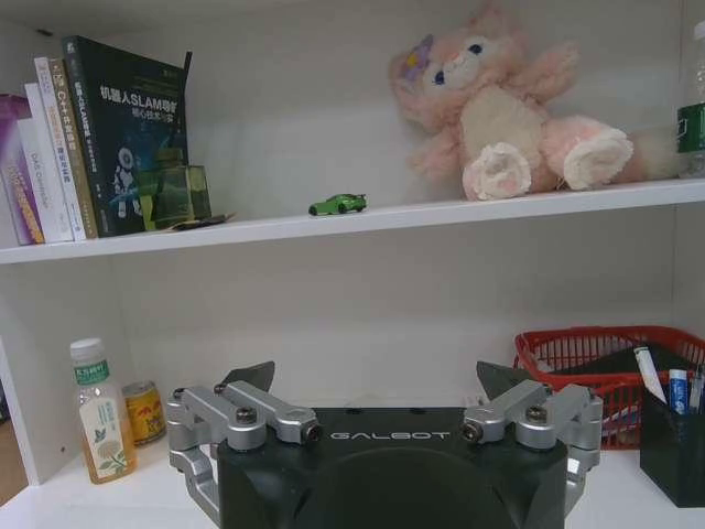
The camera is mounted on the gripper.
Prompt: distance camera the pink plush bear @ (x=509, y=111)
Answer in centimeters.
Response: The pink plush bear @ (x=509, y=111) sits about 55.4 centimeters away.

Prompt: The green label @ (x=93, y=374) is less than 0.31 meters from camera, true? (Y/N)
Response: N

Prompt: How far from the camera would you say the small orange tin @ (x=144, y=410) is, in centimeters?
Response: The small orange tin @ (x=144, y=410) sits about 69.2 centimeters away.

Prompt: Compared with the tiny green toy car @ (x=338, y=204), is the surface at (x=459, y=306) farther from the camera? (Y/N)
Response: Y

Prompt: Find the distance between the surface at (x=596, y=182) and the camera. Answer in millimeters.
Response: I'd say 487 millimeters.

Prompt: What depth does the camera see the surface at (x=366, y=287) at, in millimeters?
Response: Roughly 740 millimeters.

